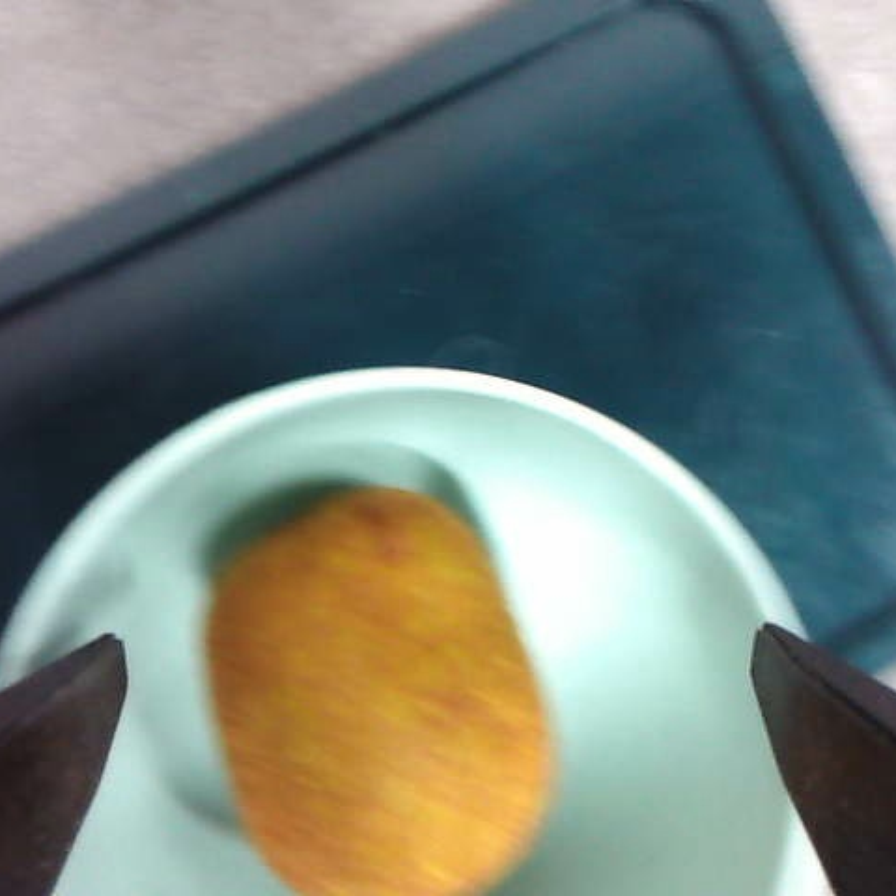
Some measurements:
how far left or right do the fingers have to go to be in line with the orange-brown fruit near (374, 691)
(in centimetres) Left by 1.2cm
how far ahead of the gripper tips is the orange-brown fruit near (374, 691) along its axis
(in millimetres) 6mm
